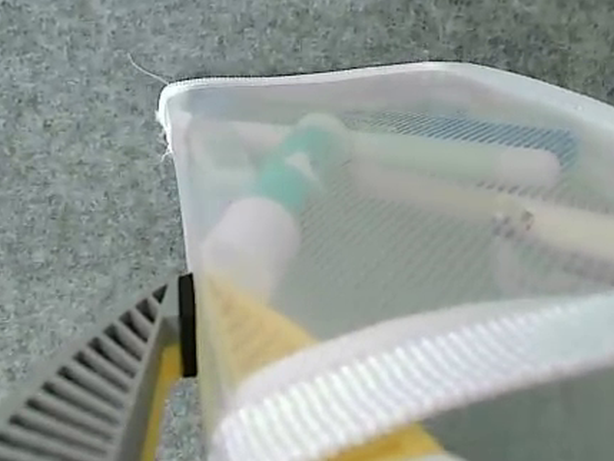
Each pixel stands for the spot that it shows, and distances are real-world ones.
est. distance pixel x=40, y=23 to pixel x=460, y=161: 17.4 cm
closer one (pixel x=88, y=29, pixel x=66, y=394): Pixel x=66, y=394
pixel x=397, y=80 z-depth: 26.2 cm
depth to pixel x=441, y=85: 26.4 cm
Distance (pixel x=140, y=52, pixel x=397, y=80): 10.4 cm
range to pixel x=40, y=23: 24.9 cm
distance from camera to pixel x=460, y=161: 25.3 cm
est. distance pixel x=88, y=29 to pixel x=66, y=394: 19.8 cm
